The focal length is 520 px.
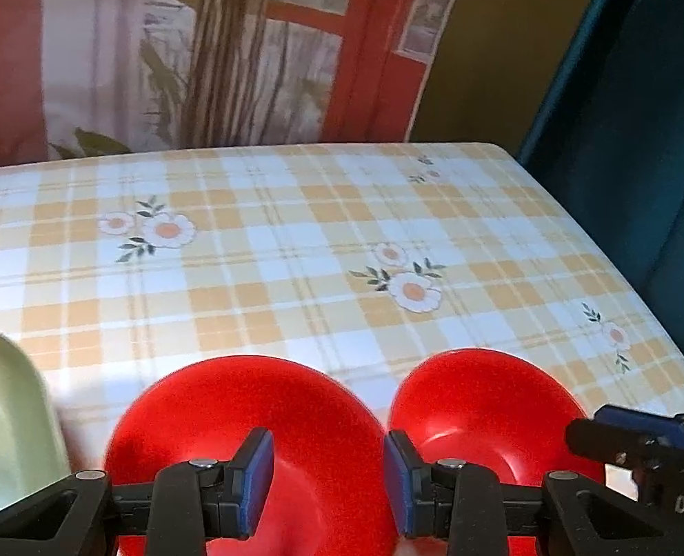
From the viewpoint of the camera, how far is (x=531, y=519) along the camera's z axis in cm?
9.0

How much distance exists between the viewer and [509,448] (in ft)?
0.894

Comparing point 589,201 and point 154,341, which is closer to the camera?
point 154,341

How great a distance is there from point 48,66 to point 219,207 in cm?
23.4

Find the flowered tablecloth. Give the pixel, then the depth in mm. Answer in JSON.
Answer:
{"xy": [267, 252], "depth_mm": 360}

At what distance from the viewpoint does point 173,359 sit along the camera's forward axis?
0.279 meters

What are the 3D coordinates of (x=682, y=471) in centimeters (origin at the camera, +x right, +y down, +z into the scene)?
(12.7, 6.8, 15.0)

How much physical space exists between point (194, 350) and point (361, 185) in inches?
9.14

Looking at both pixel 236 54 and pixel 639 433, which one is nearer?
pixel 639 433

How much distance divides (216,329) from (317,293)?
74mm

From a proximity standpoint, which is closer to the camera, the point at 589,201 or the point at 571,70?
the point at 589,201

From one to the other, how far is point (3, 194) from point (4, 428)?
227mm

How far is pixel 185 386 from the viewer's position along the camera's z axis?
212mm

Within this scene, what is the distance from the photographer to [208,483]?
3.84 inches

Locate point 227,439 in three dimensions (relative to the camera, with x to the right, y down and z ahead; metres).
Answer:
(-0.055, 0.077, 0.234)

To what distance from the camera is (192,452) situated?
222 millimetres

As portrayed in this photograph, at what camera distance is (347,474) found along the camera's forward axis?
0.221 m

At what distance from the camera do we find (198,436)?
224 millimetres
